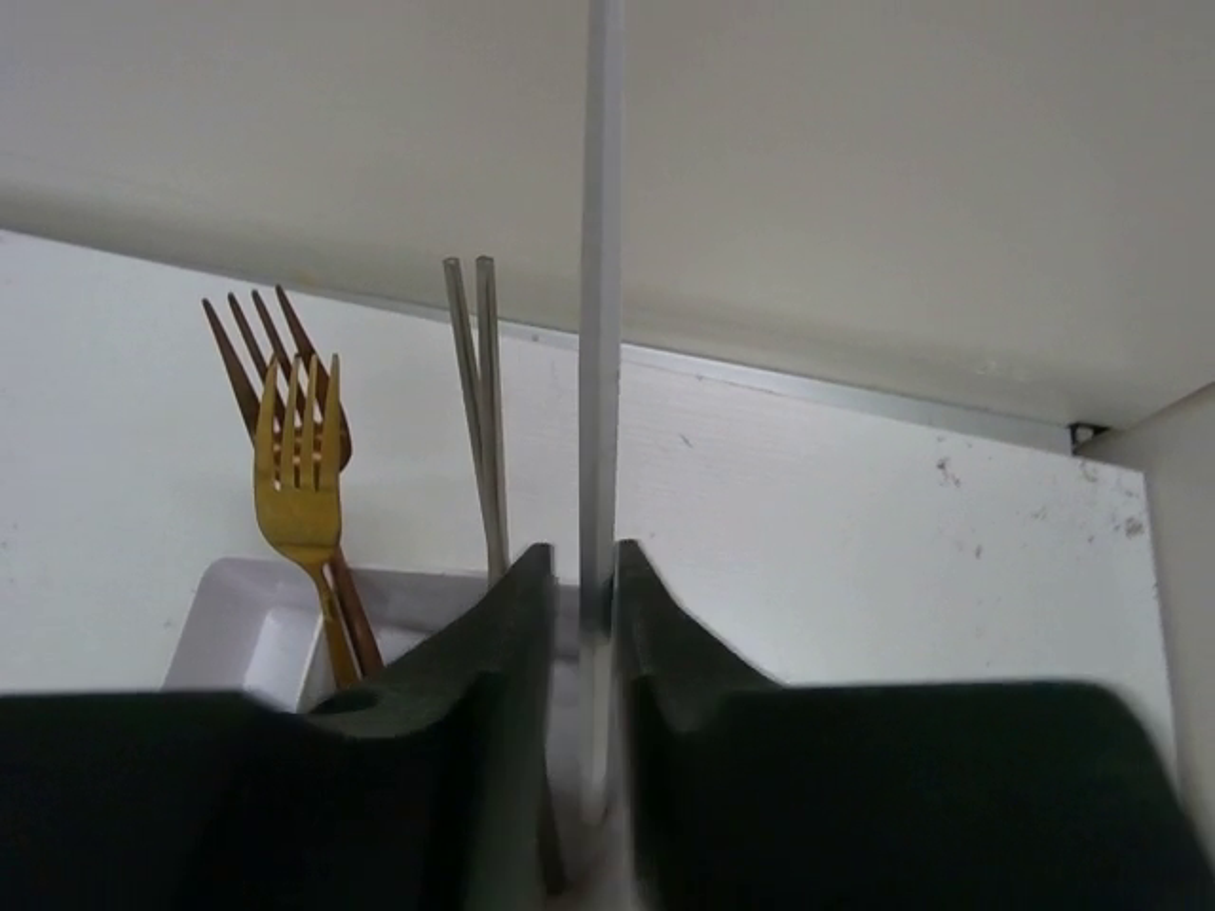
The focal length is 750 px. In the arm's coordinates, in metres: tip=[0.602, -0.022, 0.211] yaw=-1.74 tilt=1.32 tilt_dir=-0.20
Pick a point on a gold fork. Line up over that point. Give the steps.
Gold fork: at (304, 477)
Where the gripper would land: (541, 692)
Offset right in the picture ≈ -0.070 m
Offset up in the picture ≈ 0.035 m
Picture right, in the arm's axes = (cos(yaw), sin(yaw)) = (cos(-1.74), sin(-1.74)) = (-0.168, -0.986)
Picture up, in the arm's axes = (-sin(yaw), cos(yaw)) = (0.986, -0.168)
Move = offset right × picture right + offset up × picture up = -0.070 × (-0.168, -0.986) + 0.035 × (0.986, -0.168) = (0.046, 0.063) m
Goal = tip + move = (0.602, -0.022) + (0.046, 0.063) = (0.648, 0.041) m
Length of the move = √(0.046² + 0.063²) = 0.078 m
Lined up before the move (within 0.02 m)? 0.078 ≥ 0.02, so no
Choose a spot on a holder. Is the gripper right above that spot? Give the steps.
Holder: at (238, 627)
Where the gripper would land: (541, 692)
Offset right in the picture ≈ -0.114 m
Offset up in the picture ≈ 0.018 m
Picture right, in the arm's axes = (cos(yaw), sin(yaw)) = (cos(-1.74), sin(-1.74)) = (-0.168, -0.986)
Picture up, in the arm's axes = (-sin(yaw), cos(yaw)) = (0.986, -0.168)
Move = offset right × picture right + offset up × picture up = -0.114 × (-0.168, -0.986) + 0.018 × (0.986, -0.168) = (0.037, 0.109) m
Goal = tip + move = (0.602, -0.022) + (0.037, 0.109) = (0.639, 0.087) m
Length of the move = √(0.037² + 0.109²) = 0.115 m
Lined up (within 0.02 m)? 0.115 ≥ 0.02, so no
